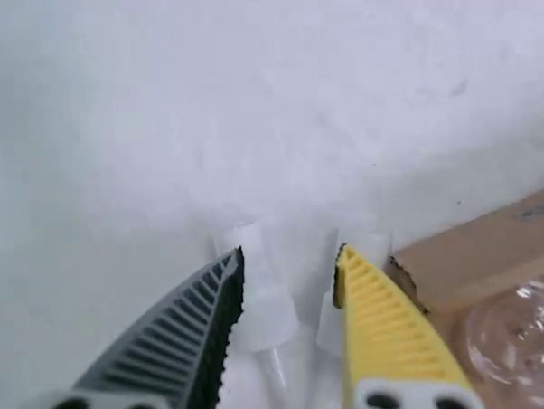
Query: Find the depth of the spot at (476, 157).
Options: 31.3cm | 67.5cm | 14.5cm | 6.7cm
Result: 14.5cm
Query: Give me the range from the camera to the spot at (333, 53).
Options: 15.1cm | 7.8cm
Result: 15.1cm
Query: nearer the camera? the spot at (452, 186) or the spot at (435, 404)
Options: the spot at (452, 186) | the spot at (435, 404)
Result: the spot at (435, 404)
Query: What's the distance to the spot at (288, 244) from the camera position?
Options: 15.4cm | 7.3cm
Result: 15.4cm
